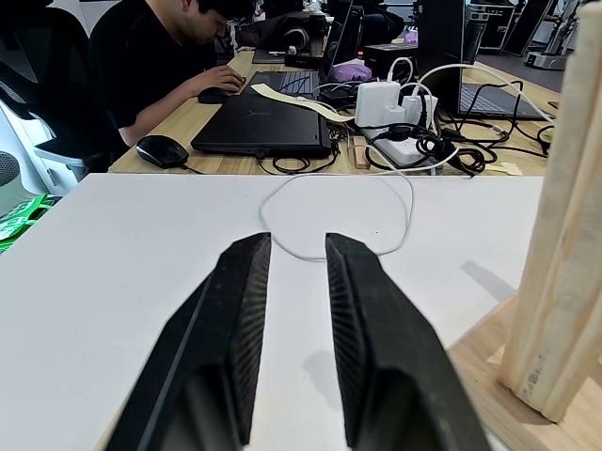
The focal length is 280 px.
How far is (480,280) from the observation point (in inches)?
11.47

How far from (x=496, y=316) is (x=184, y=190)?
39.8 cm

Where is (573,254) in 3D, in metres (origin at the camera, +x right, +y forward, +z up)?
(0.129, 0.134, -0.010)

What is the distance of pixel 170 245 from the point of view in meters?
0.328

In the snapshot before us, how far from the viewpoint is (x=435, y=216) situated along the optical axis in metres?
0.374

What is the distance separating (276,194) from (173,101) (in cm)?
55.6

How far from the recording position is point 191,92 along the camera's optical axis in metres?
0.780

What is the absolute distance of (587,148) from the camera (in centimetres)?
11.7

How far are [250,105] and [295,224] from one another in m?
0.454

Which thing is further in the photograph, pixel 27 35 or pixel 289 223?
pixel 27 35

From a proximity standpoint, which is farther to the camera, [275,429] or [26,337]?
[26,337]

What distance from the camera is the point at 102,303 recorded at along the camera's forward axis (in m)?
0.267

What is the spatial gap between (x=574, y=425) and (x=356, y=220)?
256mm

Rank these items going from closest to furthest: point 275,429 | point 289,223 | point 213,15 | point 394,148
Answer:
point 275,429 < point 289,223 < point 394,148 < point 213,15

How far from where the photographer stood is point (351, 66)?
2.898 feet

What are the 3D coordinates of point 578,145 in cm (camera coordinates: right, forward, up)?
(11.8, 11.9, 3.7)

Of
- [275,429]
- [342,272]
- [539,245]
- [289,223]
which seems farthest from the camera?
[289,223]

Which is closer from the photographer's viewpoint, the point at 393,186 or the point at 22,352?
the point at 22,352

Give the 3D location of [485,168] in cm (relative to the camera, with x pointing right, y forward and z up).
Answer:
(32.3, 49.3, 11.0)

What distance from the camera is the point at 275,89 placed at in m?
0.845

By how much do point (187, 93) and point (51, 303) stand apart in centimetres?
68.2

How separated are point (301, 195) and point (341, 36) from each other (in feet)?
2.487

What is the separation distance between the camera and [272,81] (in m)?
0.928
